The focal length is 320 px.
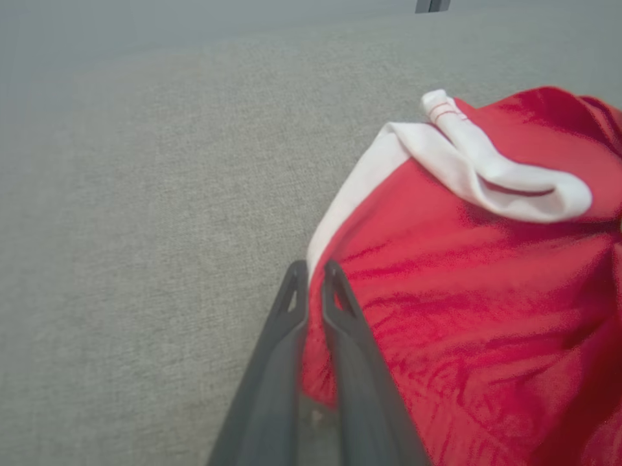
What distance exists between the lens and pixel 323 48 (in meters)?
0.24

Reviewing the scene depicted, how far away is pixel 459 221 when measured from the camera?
127 mm

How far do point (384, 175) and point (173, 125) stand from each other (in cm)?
12.8

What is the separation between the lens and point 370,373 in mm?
62

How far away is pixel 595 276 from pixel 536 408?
5.3 centimetres

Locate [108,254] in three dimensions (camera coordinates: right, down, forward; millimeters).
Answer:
(-86, 9, 138)

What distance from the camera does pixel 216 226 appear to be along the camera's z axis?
14.3cm

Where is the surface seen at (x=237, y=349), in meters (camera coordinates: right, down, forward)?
(-0.026, 0.041, 0.114)

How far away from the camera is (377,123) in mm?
176

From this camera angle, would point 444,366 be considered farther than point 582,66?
No

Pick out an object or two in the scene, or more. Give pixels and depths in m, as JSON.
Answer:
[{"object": "garment", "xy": [490, 277], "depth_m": 0.112}]

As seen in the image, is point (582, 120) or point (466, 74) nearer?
point (582, 120)

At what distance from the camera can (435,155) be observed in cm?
13.7

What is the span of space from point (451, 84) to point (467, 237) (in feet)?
0.41

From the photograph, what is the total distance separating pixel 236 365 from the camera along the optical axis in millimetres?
112

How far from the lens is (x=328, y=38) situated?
25.7 centimetres

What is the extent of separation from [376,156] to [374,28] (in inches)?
7.32
